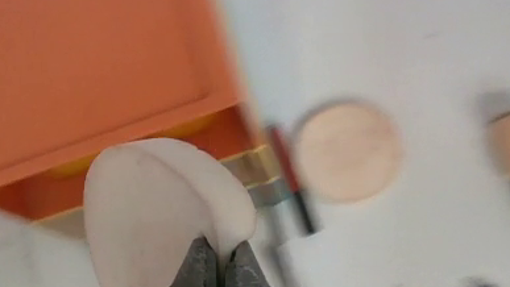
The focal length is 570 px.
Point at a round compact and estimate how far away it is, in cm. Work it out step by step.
Position in the image: (348, 140)
Endpoints: (298, 164), (399, 139)
Apparent size = sqrt((399 - 298)^2 + (164 - 139)^2) = 104 px
Physical size ≈ 8.7 cm
Distance from the camera = focal length * physical size / apparent size = 570 * 8.7 / 104 = 47.7 cm
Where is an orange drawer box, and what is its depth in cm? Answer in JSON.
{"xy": [88, 52], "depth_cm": 31.6}
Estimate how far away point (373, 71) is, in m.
0.51
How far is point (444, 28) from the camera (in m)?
0.51
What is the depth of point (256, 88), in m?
0.53
